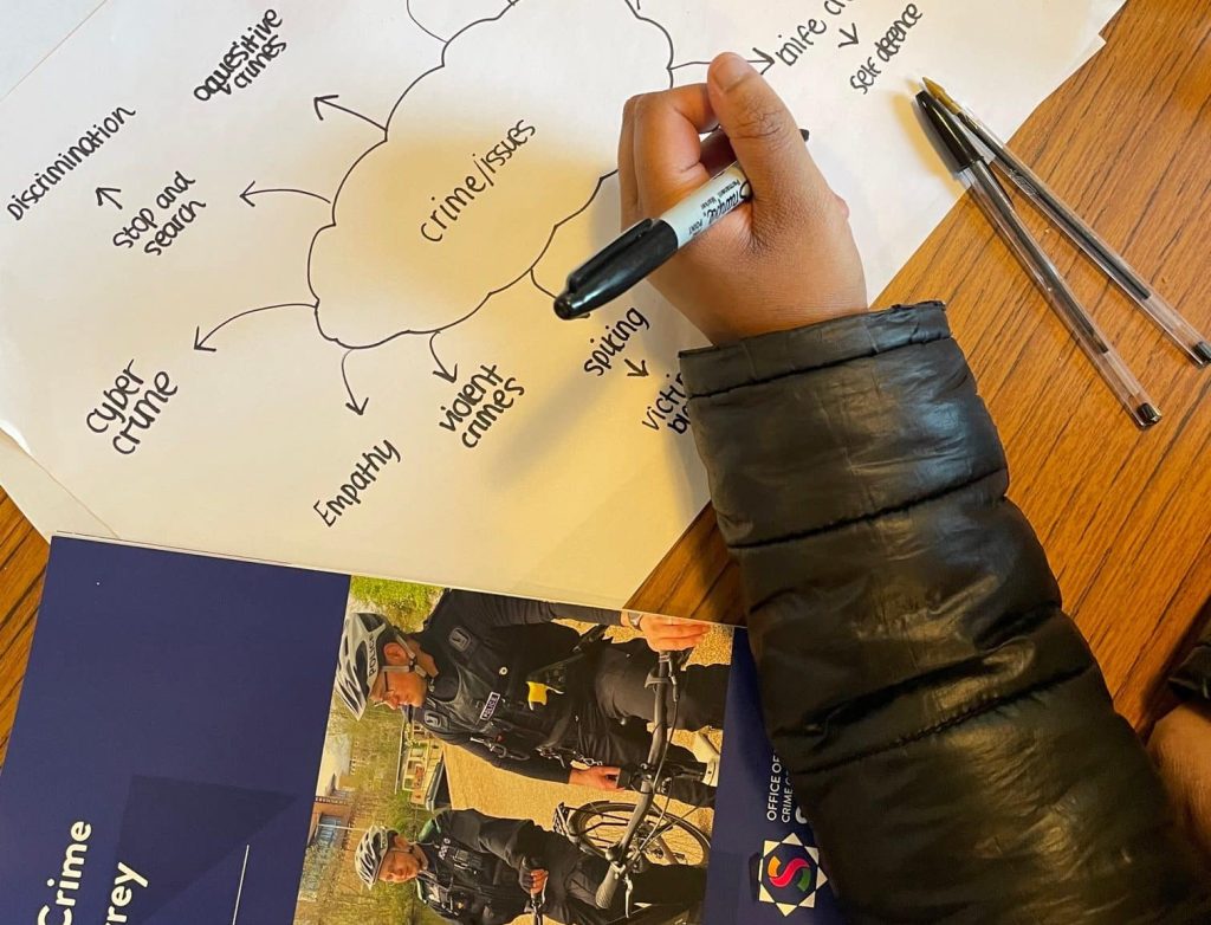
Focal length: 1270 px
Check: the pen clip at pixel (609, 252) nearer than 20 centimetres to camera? no
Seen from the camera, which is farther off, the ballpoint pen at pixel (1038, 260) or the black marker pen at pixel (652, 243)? ballpoint pen
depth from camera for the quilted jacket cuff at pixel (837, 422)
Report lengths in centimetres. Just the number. 45.5
